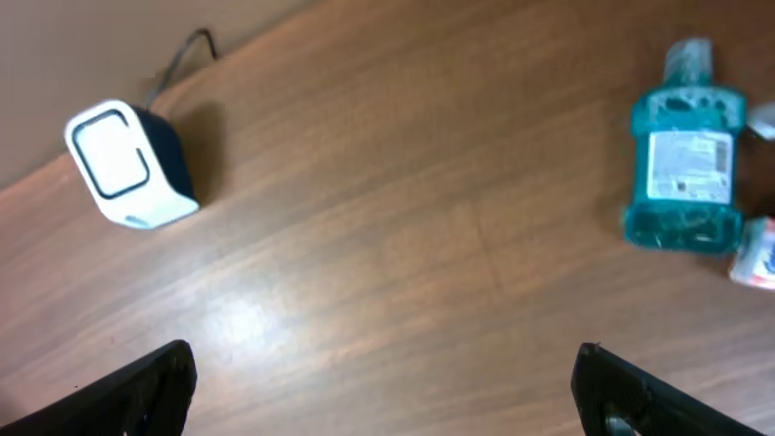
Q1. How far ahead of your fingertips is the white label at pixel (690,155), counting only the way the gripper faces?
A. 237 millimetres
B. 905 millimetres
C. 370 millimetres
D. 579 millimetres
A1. A.

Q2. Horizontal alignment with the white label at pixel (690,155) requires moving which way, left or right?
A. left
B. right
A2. B.

